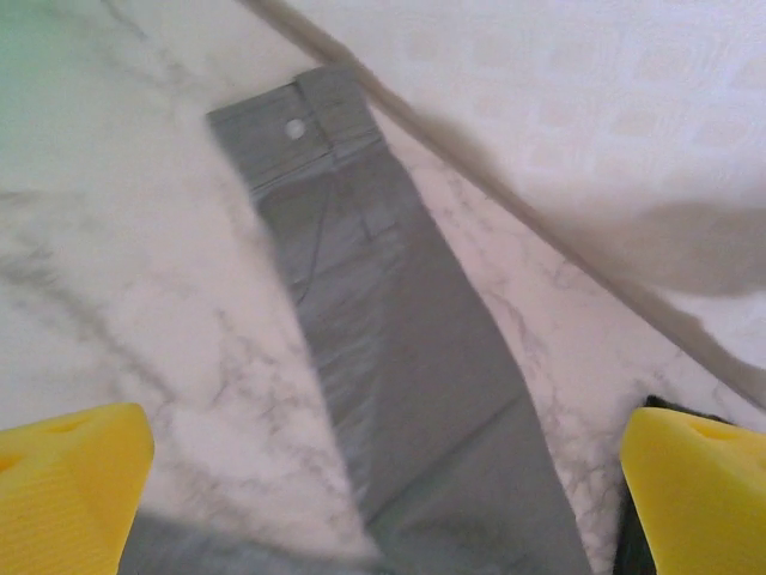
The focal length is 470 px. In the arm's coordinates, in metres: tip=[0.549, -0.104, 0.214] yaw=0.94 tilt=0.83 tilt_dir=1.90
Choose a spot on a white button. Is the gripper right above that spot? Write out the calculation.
White button: pixel (293, 128)
Where the gripper would land: (200, 377)
Offset right in the image ≈ 0.048 m
Offset up in the image ≈ 0.161 m
Image right, in the arm's axes = (cos(yaw), sin(yaw)) = (cos(0.94), sin(0.94)) = (0.590, 0.808)
Image up, in the arm's axes = (-sin(yaw), cos(yaw)) = (-0.808, 0.590)
Move = offset right × image right + offset up × image up = 0.048 × (0.590, 0.808) + 0.161 × (-0.808, 0.590) = (-0.102, 0.134) m
New position = tip + move = (0.549, -0.104) + (-0.102, 0.134) = (0.447, 0.030) m
Length of the move = √((-0.102)² + 0.134²) = 0.168 m
Lined up (within 0.02 m)? 0.168 ≥ 0.02, so no
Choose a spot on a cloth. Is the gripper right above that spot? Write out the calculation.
Cloth: pixel (459, 490)
Where the gripper would land: (200, 377)
Offset right in the image ≈ 0.185 m
Offset up in the image ≈ -0.085 m
Image right, in the arm's axes = (cos(yaw), sin(yaw)) = (cos(0.94), sin(0.94)) = (0.590, 0.808)
Image up, in the arm's axes = (-sin(yaw), cos(yaw)) = (-0.808, 0.590)
Move = offset right × image right + offset up × image up = 0.185 × (0.590, 0.808) + (-0.085) × (-0.808, 0.590) = (0.178, 0.099) m
New position = tip + move = (0.549, -0.104) + (0.178, 0.099) = (0.727, -0.005) m
Length of the move = √(0.178² + 0.099²) = 0.204 m
Lined up (within 0.02 m)? 0.204 ≥ 0.02, so no
